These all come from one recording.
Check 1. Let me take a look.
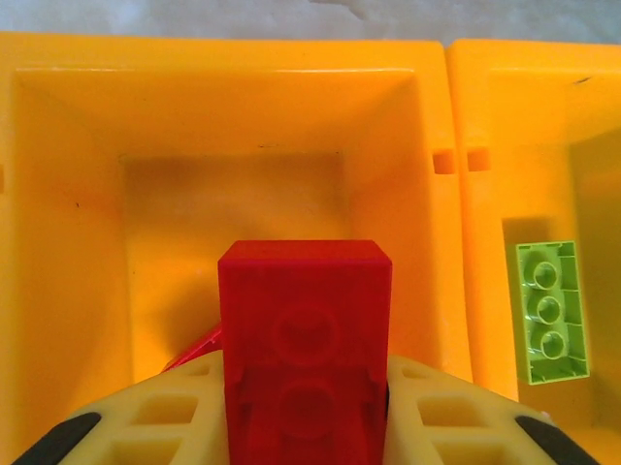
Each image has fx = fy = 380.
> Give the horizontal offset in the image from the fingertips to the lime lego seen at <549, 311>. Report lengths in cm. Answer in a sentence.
Seen from the wrist camera, the lime lego seen at <549, 311> is offset from the fingertips by 11.5 cm right.
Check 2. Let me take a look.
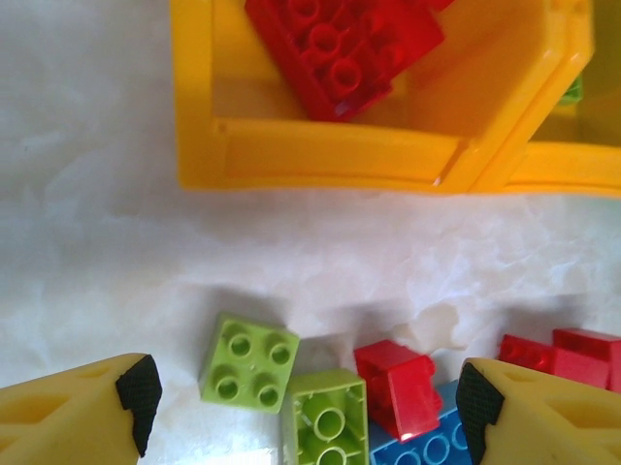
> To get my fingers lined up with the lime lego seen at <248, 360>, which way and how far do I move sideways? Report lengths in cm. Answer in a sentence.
The side-to-side move that centers the gripper on the lime lego seen at <248, 360> is 2.2 cm left.
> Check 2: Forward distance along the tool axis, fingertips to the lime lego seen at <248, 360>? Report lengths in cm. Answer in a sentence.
Counting only the direction the gripper points, the lime lego seen at <248, 360> is ahead of the jaw tips by 4.1 cm.
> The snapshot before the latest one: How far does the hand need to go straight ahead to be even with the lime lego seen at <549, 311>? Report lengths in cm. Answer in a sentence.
The forward offset of the lime lego seen at <549, 311> from the gripper's fingertips along the gripper's pointing direction is 7.7 cm.
